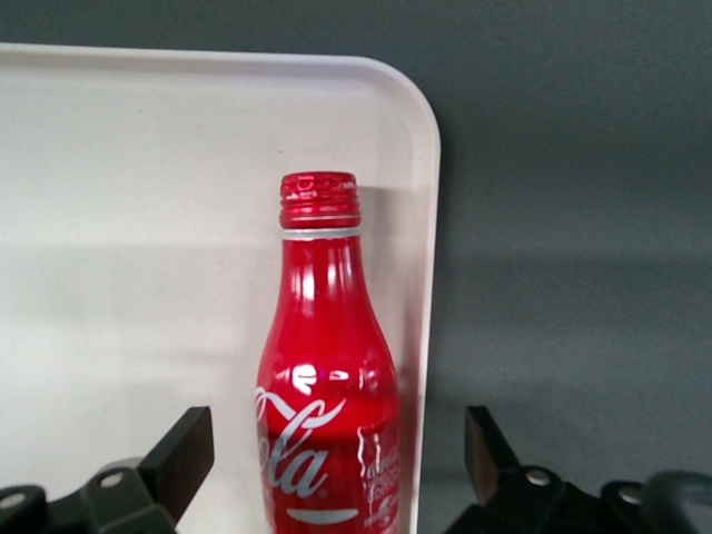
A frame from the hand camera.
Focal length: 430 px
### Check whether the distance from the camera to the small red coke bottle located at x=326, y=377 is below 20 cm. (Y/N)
Y.

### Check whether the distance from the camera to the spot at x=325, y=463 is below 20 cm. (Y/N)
Y.

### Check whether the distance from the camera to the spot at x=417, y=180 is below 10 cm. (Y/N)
N.

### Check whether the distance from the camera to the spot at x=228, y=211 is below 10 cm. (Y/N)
N.

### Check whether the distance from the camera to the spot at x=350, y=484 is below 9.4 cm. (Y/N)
N.

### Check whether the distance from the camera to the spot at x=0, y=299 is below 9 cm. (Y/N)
N.

